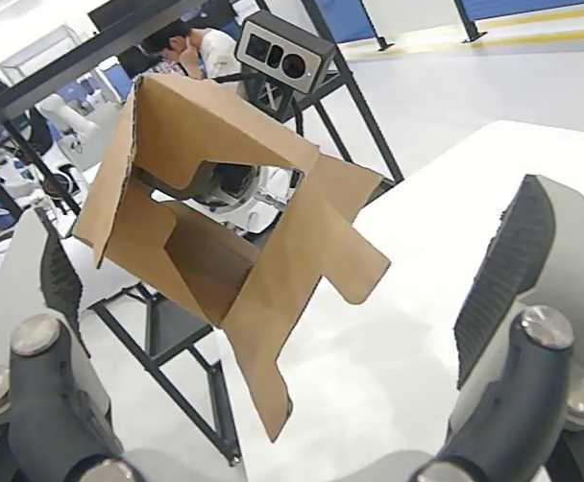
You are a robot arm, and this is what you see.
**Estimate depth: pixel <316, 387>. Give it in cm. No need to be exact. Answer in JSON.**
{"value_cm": 53}

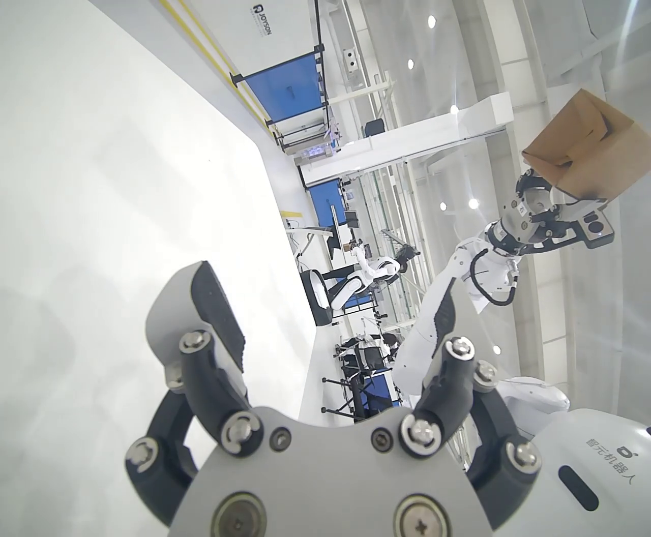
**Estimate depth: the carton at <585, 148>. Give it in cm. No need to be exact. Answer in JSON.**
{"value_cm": 23}

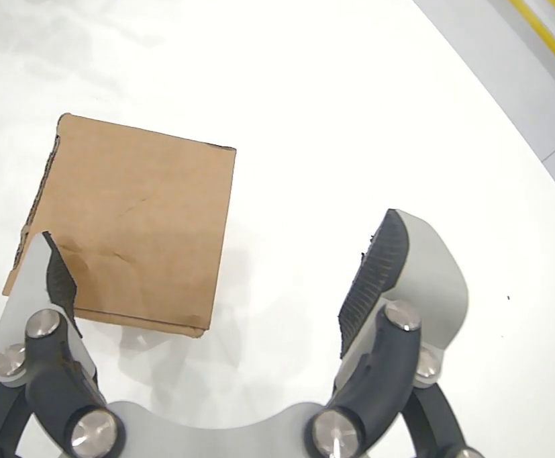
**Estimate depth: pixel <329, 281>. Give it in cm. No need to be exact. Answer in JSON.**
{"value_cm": 24}

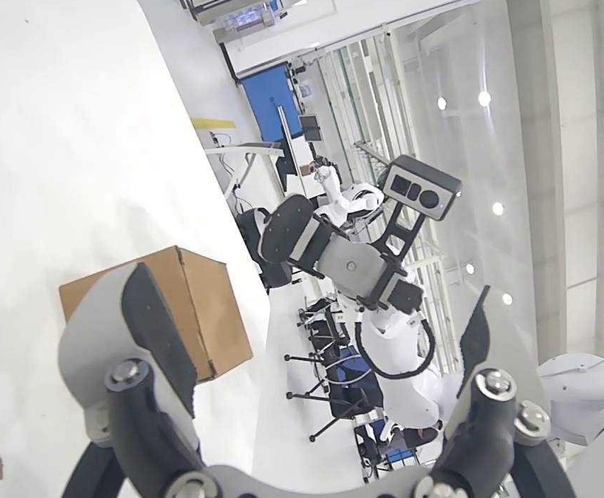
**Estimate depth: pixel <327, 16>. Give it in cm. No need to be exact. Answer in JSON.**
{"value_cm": 446}

